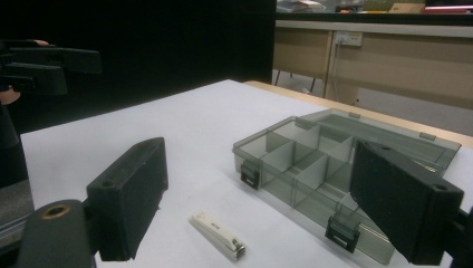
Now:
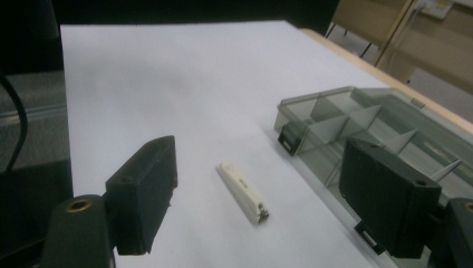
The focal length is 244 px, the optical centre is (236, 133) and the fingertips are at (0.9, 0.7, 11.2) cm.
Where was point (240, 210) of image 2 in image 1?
[217, 251]
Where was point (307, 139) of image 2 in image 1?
[264, 170]
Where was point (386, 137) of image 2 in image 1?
[331, 149]
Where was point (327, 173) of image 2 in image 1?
[290, 196]
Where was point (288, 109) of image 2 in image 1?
[241, 150]
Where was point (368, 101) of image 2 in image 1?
[310, 124]
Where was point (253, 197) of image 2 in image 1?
[226, 235]
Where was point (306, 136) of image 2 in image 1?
[262, 168]
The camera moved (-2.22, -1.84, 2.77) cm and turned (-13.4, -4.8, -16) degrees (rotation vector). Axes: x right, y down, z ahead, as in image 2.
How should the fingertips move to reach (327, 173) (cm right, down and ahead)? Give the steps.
In image 1: (290, 196)
Lens distortion: small
Without the rotation = (290, 196) rotated by (13.4, 4.8, 16) degrees = (298, 154)
Shift in x = 298 - 327 = -29 px
Pixels from centre = 298 - 236 = 62 px
Depth = (focal length · move right - pixels from centre · move ahead) / shift = (244 · (-2.22) - 62 · 2.77) / (-29) = (-541.68 - 171.74) / (-29) = -713.42 / (-29) = 24.6 cm
Right of the camera = (x - centre x) · depth / focal length = (327 - 236) · 24.6 / 244 = 9.2 cm
Down from the camera = (y - centre y) · depth / focal length = (173 - 133) · 24.6 / 244 = 4.0 cm
From the fingertips = (right, down, depth) - fingertips = (9.2, 4.0, 24.6) - (0.9, 0.7, 11.2) = (8.3, 3.3, 13.4) cm
Between the fingers? no
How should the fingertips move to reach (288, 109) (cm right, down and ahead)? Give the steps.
In image 1: (241, 150)
Lens distortion: small
Without the rotation = (241, 150) rotated by (13.4, 4.8, 16) degrees = (265, 97)
Shift in x = 265 - 288 = -23 px
Pixels from centre = 265 - 236 = 29 px
Depth = (focal length · move right - pixels from centre · move ahead) / shift = (244 · (-2.22) - 29 · 2.77) / (-23) = (-541.68 - 80.33) / (-23) = -622.01 / (-23) = 27.0 cm
Right of the camera = (x - centre x) · depth / focal length = (288 - 236) · 27.0 / 244 = 5.8 cm
Down from the camera = (y - centre y) · depth / focal length = (109 - 133) · 27.0 / 244 = -2.7 cm
From the fingertips = (right, down, depth) - fingertips = (5.8, -2.7, 27.0) - (0.9, 0.7, 11.2) = (4.9, -3.4, 15.8) cm
Between the fingers? no
